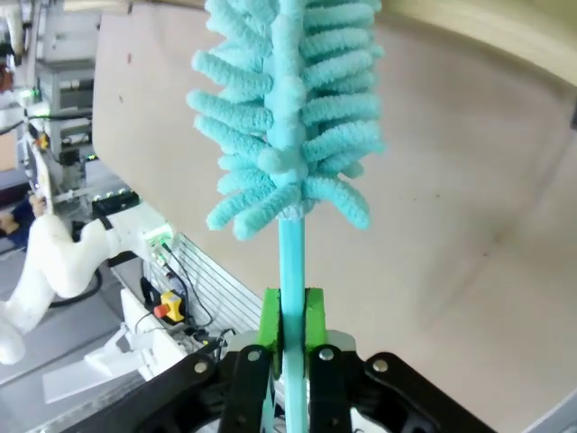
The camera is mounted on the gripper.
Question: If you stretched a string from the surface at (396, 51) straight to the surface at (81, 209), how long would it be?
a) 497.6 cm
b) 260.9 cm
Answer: b

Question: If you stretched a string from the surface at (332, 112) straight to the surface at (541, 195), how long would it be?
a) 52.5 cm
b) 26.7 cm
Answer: b

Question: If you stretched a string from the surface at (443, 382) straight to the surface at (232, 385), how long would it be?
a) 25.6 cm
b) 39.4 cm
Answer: b

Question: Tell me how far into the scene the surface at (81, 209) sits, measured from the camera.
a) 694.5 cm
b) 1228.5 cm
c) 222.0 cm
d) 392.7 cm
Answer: c

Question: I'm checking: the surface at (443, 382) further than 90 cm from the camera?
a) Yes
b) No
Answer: b

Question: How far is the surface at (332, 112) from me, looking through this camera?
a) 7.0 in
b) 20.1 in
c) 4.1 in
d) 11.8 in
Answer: c

